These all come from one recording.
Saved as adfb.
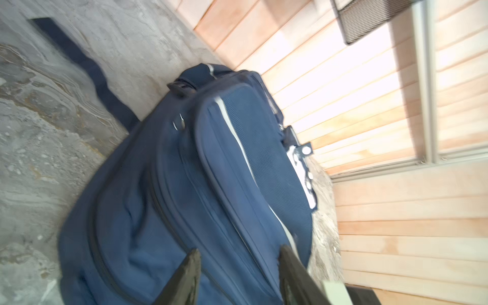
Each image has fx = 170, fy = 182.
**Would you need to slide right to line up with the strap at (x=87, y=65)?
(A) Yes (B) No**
(B) No

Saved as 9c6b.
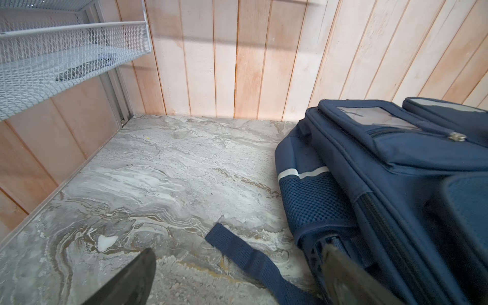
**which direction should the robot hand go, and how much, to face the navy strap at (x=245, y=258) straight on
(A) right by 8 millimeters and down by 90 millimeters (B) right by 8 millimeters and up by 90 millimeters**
(A) right by 8 millimeters and down by 90 millimeters

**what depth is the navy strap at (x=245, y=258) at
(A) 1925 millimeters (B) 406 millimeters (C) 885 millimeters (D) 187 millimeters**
(D) 187 millimeters

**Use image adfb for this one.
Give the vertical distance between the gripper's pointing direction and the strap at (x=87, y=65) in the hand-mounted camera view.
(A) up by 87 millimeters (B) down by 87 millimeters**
(A) up by 87 millimeters

